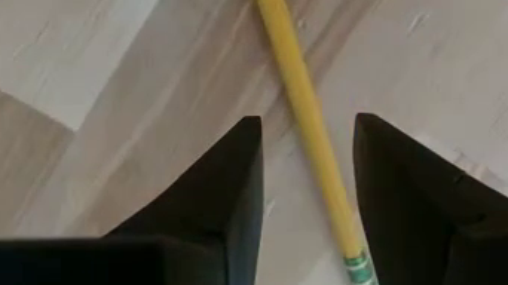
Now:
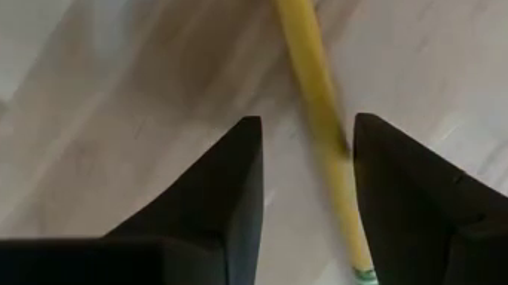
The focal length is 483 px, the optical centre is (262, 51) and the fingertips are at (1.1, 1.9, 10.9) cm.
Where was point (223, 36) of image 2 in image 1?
[235, 79]
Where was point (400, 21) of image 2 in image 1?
[372, 64]
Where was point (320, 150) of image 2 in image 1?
[314, 168]
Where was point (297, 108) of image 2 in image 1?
[293, 133]
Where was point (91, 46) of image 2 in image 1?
[137, 88]
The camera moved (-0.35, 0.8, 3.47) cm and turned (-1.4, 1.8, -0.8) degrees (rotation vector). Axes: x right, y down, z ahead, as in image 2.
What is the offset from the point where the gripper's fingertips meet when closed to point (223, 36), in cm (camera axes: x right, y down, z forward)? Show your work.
Same point in image 1: (235, 79)
Lens distortion: small
Without the rotation = (235, 79) rotated by (1.4, -1.8, 0.8) degrees = (219, 67)
Parallax in y = 67 − 36 = 31 px
Pixels from centre = 67 − 51 = 16 px
Depth = (focal length × move down − pixels from centre × move ahead) / parallax = (483 × 0.8 − 16 × 3.47) / 31 = (386.4 − 55.52) / 31 = 330.88 / 31 = 10.7 cm
Right of the camera = (x − centre x) × depth / focal length = (223 − 262) × 10.7 / 483 = -0.9 cm
Down from the camera = (y − centre y) × depth / focal length = (36 − 51) × 10.7 / 483 = -0.3 cm
From the fingertips = (right, down, depth) − fingertips = (-0.9, -0.3, 10.7) − (1.1, 1.9, 10.9) = (-2.0, -2.2, -0.2) cm
Is that point where the fingertips would close? no
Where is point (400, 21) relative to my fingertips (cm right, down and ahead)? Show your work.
Same point in image 1: (372, 64)
Lens distortion: small
Without the rotation = (372, 64) rotated by (1.4, -1.8, 0.8) degrees = (356, 54)
Parallax in x = 356 − 400 = -44 px
Pixels from centre = 356 − 262 = 94 px
Depth = (focal length × move right − pixels from centre × move ahead) / parallax = (483 × (-0.35) − 94 × 3.47) / (-44) = (-169.05 − 326.18) / (-44) = -495.23 / (-44) = 11.3 cm
Right of the camera = (x − centre x) × depth / focal length = (400 − 262) × 11.3 / 483 = 3.2 cm
Down from the camera = (y − centre y) × depth / focal length = (21 − 51) × 11.3 / 483 = -0.7 cm
From the fingertips = (right, down, depth) − fingertips = (3.2, -0.7, 11.3) − (1.1, 1.9, 10.9) = (2.1, -2.6, 0.4) cm
Is that point where the fingertips would close? no
